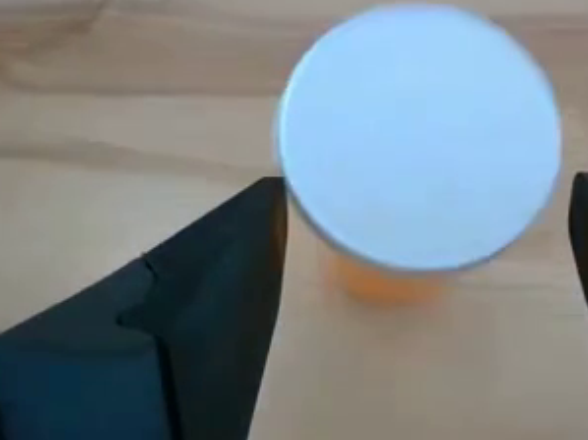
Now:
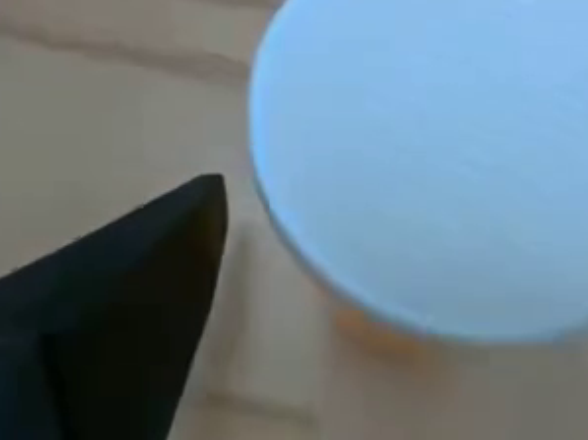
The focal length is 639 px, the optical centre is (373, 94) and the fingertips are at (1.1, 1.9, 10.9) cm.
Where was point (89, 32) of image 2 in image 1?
out of view
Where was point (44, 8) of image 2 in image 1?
out of view
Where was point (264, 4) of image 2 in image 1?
[133, 93]
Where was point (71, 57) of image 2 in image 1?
out of view
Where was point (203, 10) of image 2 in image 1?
[79, 105]
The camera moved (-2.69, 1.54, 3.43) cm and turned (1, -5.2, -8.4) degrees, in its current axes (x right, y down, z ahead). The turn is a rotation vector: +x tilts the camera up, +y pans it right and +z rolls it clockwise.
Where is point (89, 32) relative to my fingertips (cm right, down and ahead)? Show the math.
In image 1: out of view, so can't triangulate
Estimated depth ≈ 15.0 cm
Right of the camera = (x - centre x) * depth / focal length = (89 - 373) * 15.0 / 639 = -6.7 cm
Down from the camera = (y - centre y) * depth / focal length = (32 - 94) * 15.0 / 639 = -1.5 cm
Offset = (right, down, depth) - fingertips = (-6.7, -1.5, 15.0) - (1.1, 1.9, 10.9) = (-7.8, -3.4, 4.1) cm
Would the fingertips close on that exact spot? no
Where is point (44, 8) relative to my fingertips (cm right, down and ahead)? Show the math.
In image 1: out of view, so can't triangulate
Estimated depth ≈ 15.3 cm
Right of the camera = (x - centre x) * depth / focal length = (44 - 373) * 15.3 / 639 = -7.9 cm
Down from the camera = (y - centre y) * depth / focal length = (8 - 94) * 15.3 / 639 = -2.1 cm
Offset = (right, down, depth) - fingertips = (-7.9, -2.1, 15.3) - (1.1, 1.9, 10.9) = (-9.0, -4.0, 4.4) cm
Would the fingertips close on that exact spot? no
